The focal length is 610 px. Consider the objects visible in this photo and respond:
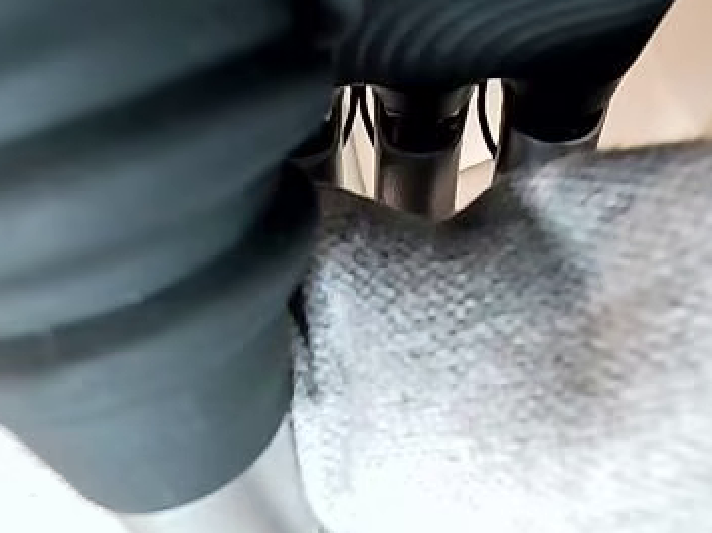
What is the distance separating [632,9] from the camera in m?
0.077

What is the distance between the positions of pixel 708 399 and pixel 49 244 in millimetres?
72

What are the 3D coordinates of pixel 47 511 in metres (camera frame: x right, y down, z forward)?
(-0.052, 0.042, 0.101)

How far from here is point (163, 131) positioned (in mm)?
48

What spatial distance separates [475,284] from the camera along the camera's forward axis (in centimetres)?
8.2

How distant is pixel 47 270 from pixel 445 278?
50 mm

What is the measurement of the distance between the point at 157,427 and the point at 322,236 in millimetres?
34

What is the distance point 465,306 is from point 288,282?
0.088 ft

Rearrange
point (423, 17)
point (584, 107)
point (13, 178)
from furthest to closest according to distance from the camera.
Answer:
point (584, 107) → point (423, 17) → point (13, 178)

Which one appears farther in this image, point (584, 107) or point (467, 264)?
point (584, 107)

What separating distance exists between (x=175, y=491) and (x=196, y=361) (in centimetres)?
2.4

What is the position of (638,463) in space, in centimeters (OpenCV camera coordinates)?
(3.5, 2.4, 7.4)

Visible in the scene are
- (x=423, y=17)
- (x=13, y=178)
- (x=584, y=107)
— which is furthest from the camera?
(x=584, y=107)

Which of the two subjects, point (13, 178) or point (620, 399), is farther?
point (620, 399)

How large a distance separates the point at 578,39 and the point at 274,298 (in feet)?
0.172

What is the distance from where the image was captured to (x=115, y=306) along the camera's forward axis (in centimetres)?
5.6

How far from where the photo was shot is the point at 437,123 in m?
0.136

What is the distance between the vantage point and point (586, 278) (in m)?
0.079

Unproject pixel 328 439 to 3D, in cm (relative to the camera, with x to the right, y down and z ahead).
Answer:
(-0.4, 2.5, 8.5)

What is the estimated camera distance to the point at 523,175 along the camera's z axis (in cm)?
8.6

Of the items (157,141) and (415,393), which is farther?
(415,393)

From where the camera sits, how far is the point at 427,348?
3.21 inches

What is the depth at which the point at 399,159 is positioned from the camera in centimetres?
14.6
